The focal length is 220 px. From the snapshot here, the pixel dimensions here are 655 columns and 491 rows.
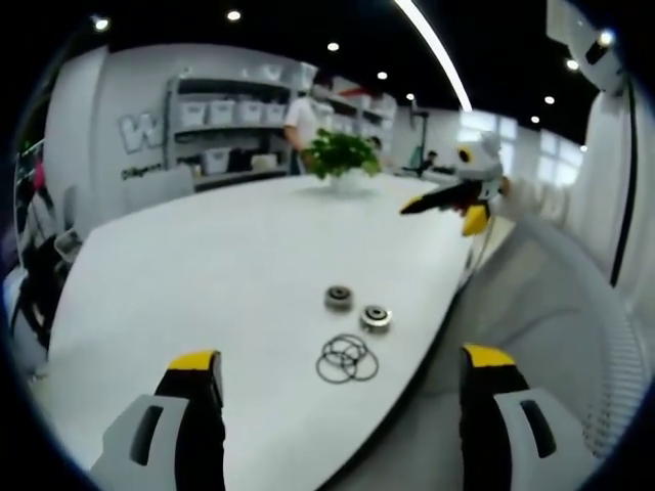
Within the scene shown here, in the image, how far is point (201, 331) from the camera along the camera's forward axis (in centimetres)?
23.4

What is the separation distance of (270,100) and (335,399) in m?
3.145

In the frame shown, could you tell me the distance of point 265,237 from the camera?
505mm

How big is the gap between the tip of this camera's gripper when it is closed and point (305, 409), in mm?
112

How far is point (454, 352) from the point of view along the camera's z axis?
0.225m

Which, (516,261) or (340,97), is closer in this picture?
(516,261)

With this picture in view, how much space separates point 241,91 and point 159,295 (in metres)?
2.703

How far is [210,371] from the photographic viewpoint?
75 mm

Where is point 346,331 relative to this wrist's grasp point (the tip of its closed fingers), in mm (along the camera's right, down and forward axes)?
(10, 46, 150)

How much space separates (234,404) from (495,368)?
0.717 feet

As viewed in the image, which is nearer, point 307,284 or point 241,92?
point 307,284

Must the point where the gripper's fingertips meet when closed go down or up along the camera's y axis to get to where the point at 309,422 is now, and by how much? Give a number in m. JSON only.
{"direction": "down", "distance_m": 0.101}

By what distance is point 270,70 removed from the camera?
1.790 m

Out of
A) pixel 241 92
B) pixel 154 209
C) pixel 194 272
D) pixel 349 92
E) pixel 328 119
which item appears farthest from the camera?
pixel 349 92

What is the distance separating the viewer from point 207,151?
1.853 meters

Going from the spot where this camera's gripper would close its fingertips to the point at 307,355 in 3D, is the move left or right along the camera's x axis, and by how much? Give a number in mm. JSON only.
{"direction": "left", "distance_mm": 36}

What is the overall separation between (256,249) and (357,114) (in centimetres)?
357.3

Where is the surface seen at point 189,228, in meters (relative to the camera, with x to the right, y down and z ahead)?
(-0.430, -0.065, 0.536)

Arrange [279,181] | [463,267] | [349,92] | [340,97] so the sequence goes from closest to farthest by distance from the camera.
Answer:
1. [463,267]
2. [279,181]
3. [340,97]
4. [349,92]

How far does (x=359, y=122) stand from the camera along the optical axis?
322.2cm

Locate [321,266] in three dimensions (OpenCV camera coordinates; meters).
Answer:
(-0.026, 0.029, 0.404)

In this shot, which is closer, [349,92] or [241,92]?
[241,92]

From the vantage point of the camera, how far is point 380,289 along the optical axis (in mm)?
350

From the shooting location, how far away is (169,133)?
4.360 feet

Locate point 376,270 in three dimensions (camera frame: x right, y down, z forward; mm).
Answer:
(76, 37, 404)

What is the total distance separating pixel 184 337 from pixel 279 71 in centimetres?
286.0

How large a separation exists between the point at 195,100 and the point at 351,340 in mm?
2905
